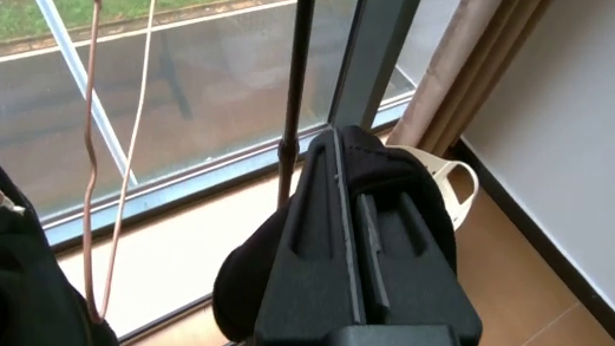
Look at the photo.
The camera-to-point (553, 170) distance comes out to 131 cm.
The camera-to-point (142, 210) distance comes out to 138 cm.
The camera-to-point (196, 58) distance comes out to 110 cm.
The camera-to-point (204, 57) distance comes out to 112 cm.
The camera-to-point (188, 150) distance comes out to 144 cm.
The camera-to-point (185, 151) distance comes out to 144 cm.
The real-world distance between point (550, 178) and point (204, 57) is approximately 123 cm.
